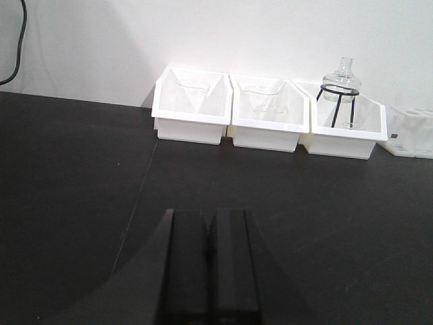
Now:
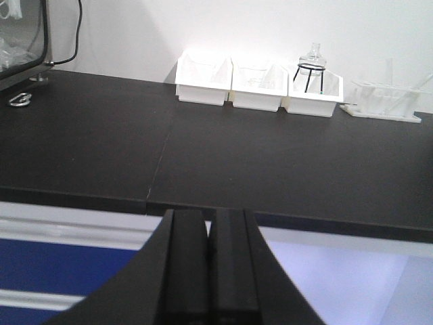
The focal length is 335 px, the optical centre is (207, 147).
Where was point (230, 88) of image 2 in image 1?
[229, 122]
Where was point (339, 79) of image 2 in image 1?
[379, 108]
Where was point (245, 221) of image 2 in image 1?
on the gripper
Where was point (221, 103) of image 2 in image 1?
[217, 142]
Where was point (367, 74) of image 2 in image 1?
[404, 96]
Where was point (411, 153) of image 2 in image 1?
out of view
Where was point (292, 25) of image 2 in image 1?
[310, 32]
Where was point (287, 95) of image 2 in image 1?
[309, 131]
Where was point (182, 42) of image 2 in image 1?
[164, 55]
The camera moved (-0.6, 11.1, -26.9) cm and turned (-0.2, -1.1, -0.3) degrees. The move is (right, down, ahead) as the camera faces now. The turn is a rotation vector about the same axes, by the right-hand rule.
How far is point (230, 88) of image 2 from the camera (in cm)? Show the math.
Match in image 1: (229, 122)
Lens distortion: small
Without the rotation = (229, 122) rotated by (0.2, 1.1, 0.3) degrees = (236, 121)
Parallax in y = 121 - 88 = 33 px
Pixels from centre = 121 - 147 = -26 px
Depth = (focal length · move down - pixels from centre · move ahead) / parallax = (335 · 11.1 - (-26) · (-26.9)) / 33 = (3718.5 - 699.4) / 33 = 3019.1 / 33 = 91.5 cm
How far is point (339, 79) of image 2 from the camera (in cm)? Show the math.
Match in image 1: (379, 108)
Lens distortion: small
Without the rotation = (379, 108) rotated by (0.2, 1.1, 0.3) degrees = (387, 107)
Parallax in x = 387 - 339 = 48 px
Pixels from centre = 387 - 207 = 180 px
Depth = (focal length · move right - pixels from centre · move ahead) / parallax = (335 · (-0.6) - 180 · (-26.9)) / 48 = (-201 - (-4842)) / 48 = 4641 / 48 = 96.7 cm
